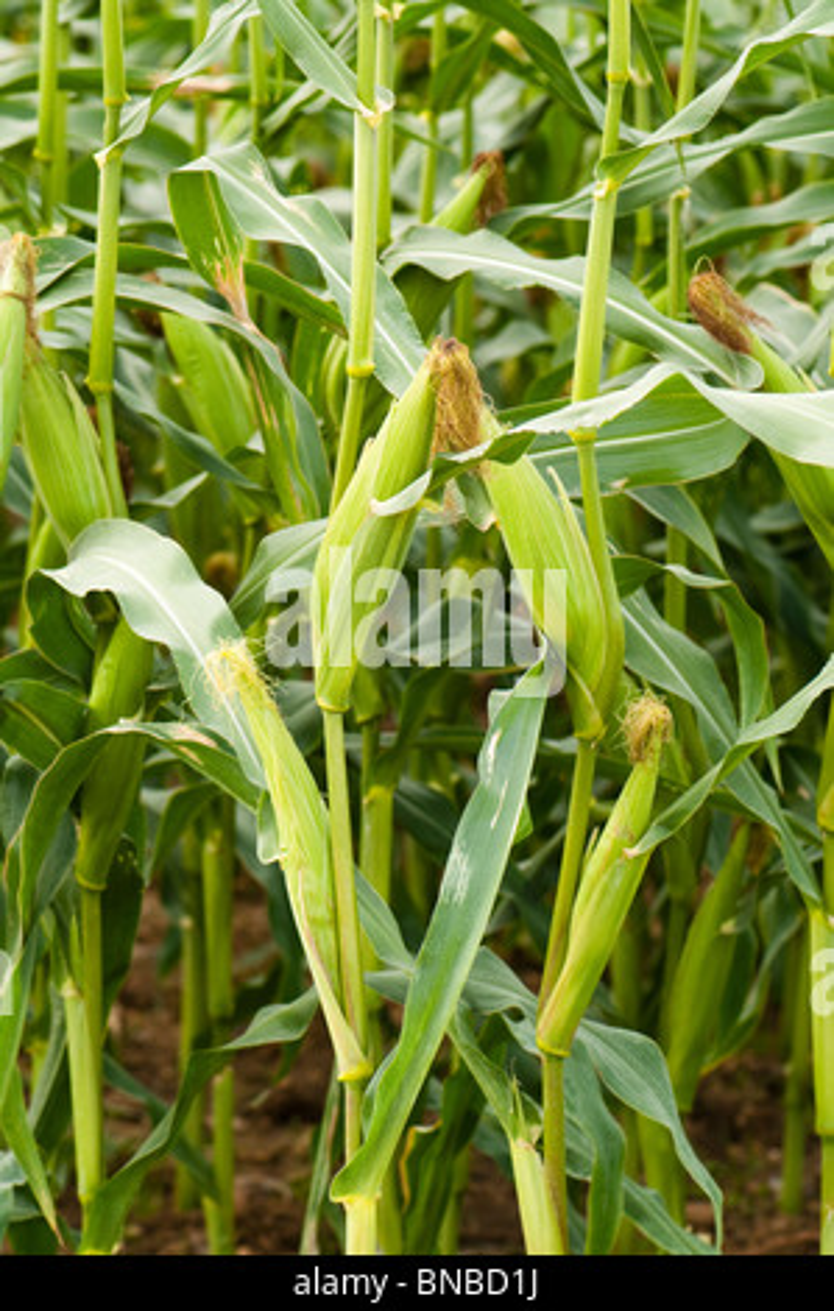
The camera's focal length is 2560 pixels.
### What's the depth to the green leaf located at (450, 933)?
Approximately 1.58 m

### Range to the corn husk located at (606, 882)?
Approximately 1.62 m

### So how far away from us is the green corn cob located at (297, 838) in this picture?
Approximately 1.58 m

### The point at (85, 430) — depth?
Approximately 1.77 m

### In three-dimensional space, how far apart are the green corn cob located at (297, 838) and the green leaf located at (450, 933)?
Approximately 0.11 m

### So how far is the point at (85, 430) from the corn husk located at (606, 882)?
Approximately 0.48 m

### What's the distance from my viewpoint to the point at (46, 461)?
Approximately 1.76 m

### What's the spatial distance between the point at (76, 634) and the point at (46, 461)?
Approximately 0.15 m

